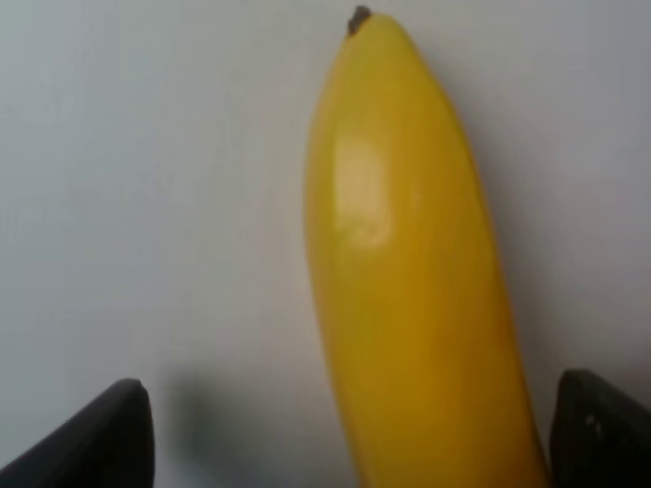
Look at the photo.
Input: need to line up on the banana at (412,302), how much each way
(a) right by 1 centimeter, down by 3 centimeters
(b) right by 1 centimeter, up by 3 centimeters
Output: (b) right by 1 centimeter, up by 3 centimeters
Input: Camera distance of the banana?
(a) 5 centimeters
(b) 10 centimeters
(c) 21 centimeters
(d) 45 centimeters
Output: (b) 10 centimeters
